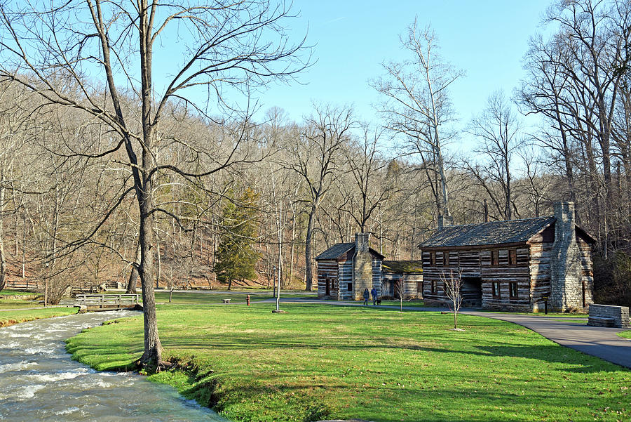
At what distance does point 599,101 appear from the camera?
42.8 meters

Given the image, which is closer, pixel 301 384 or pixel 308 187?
pixel 301 384

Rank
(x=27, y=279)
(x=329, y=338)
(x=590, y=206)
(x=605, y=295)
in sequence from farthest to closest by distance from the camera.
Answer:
(x=27, y=279), (x=590, y=206), (x=605, y=295), (x=329, y=338)

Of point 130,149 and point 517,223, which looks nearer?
point 130,149

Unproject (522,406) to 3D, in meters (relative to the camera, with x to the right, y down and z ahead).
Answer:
(4.71, 4.43, 10.97)

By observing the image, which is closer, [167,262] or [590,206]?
[590,206]

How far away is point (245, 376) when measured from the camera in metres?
14.5

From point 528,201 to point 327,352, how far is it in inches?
2534

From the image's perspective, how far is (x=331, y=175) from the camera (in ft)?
255

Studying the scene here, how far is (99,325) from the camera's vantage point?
3048cm

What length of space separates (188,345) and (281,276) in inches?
2023

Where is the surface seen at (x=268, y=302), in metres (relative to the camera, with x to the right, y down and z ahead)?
(-4.46, 8.72, 46.16)

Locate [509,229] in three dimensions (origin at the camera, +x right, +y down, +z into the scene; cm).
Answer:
(1519, 148, 3778)

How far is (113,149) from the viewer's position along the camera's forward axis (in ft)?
47.6

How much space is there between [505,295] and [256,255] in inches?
1285

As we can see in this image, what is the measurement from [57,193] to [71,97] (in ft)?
109

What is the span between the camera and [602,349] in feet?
59.8

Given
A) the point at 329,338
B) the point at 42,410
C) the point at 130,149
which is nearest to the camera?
the point at 42,410

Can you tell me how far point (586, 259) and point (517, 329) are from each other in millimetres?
15643

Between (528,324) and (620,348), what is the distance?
798 centimetres

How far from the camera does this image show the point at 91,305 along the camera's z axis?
40.2 m

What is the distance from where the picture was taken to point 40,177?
120 ft

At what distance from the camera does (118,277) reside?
62.0 meters
